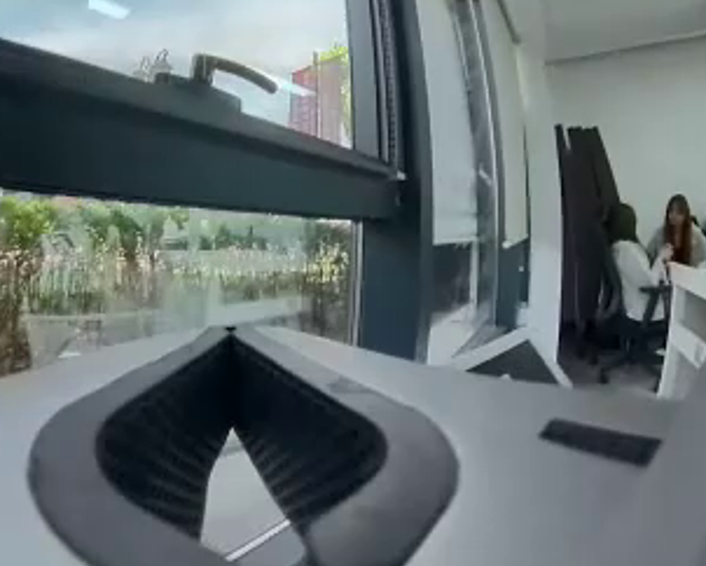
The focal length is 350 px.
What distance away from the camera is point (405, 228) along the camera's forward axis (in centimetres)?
69.0

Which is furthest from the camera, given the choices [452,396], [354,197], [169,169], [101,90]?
[354,197]

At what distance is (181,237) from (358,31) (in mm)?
548

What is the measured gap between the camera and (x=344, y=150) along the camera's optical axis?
0.499 metres

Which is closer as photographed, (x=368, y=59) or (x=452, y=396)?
(x=452, y=396)

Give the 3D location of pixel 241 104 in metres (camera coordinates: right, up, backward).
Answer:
(-0.121, 0.204, -0.360)

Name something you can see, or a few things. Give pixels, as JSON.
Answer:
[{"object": "glass", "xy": [40, 263]}]

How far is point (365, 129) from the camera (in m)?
0.637

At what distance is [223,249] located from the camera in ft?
1.528

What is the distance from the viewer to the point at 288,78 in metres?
0.434

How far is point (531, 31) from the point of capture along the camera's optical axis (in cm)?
267.2

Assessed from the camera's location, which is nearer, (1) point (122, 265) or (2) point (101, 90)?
(2) point (101, 90)

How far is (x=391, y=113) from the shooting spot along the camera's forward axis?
62.0 centimetres

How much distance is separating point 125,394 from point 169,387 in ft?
0.043

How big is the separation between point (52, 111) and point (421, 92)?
65.8 centimetres

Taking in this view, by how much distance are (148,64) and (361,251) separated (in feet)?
1.806

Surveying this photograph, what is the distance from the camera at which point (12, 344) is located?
0.847 feet

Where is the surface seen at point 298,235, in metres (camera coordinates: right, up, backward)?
(-0.090, 0.078, -0.600)
